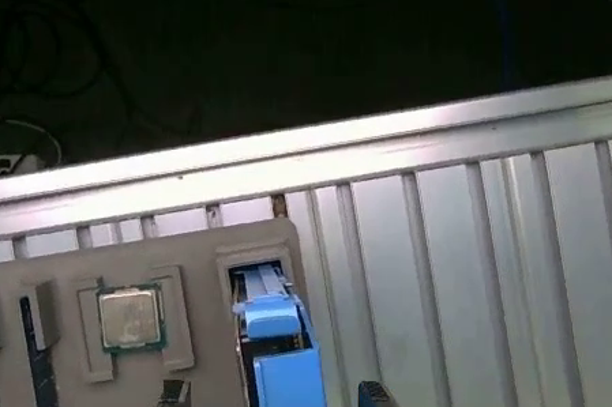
Tell me the distance from the viewpoint to the processor chip.
0.305 m, roughly.
is the processor chip thinner than 0.077 m across
Yes
